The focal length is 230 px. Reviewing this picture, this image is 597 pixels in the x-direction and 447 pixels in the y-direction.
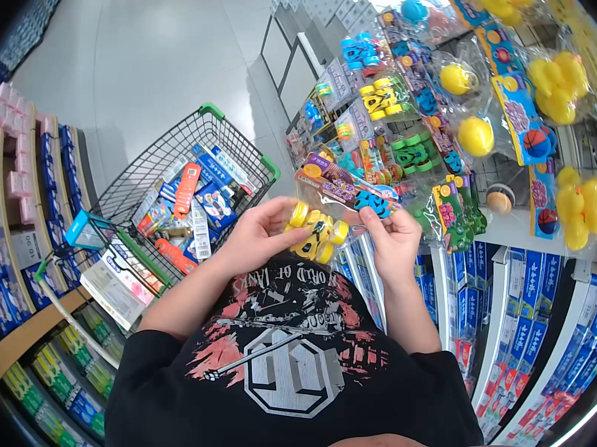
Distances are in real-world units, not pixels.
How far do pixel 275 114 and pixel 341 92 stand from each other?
1046 millimetres

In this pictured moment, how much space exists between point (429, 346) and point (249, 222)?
37.1 centimetres

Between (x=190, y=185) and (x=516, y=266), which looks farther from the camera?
(x=190, y=185)

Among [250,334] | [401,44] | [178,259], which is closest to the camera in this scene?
[250,334]

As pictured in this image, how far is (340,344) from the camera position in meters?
0.249

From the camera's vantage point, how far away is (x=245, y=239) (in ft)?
0.988

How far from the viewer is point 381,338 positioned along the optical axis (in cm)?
27.3

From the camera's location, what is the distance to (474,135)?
0.745 ft

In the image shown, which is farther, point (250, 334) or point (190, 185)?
point (190, 185)

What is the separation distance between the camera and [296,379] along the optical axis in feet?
0.649

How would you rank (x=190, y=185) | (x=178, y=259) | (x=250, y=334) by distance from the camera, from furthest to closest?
(x=178, y=259) → (x=190, y=185) → (x=250, y=334)

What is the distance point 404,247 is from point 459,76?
275 mm

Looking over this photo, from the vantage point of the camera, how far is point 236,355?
20.8cm

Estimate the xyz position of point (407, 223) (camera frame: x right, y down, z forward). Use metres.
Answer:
(0.140, 0.000, 0.273)

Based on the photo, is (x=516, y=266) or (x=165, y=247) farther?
(x=165, y=247)

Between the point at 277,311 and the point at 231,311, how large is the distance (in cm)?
6.6

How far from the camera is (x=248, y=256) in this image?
0.301 meters

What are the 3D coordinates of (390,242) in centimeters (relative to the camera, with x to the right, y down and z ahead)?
(11.9, 2.5, 28.1)

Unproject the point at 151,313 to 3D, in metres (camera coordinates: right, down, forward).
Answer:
(-0.235, 0.141, 0.289)

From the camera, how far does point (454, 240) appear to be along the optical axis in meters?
0.351

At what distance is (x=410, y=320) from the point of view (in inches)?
12.16

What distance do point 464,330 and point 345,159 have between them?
720mm

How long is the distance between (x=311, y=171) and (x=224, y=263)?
166 mm
